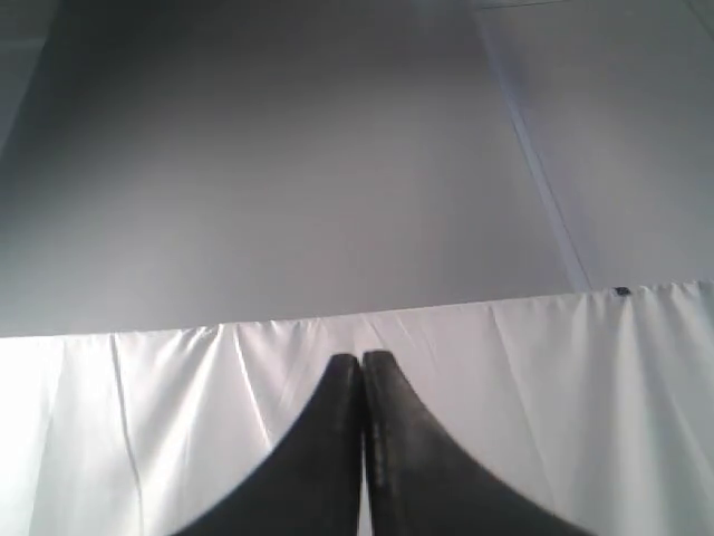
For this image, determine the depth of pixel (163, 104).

Approximately 1.229 m.

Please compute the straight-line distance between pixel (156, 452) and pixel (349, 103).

Approximately 0.764 m.

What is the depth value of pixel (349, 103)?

Approximately 1.183 m.

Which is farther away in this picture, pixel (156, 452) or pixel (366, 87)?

Pixel (366, 87).

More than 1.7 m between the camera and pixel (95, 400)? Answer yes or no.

No.

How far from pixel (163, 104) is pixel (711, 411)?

Approximately 1.167 m.

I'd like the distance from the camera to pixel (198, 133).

Approximately 1.175 m.

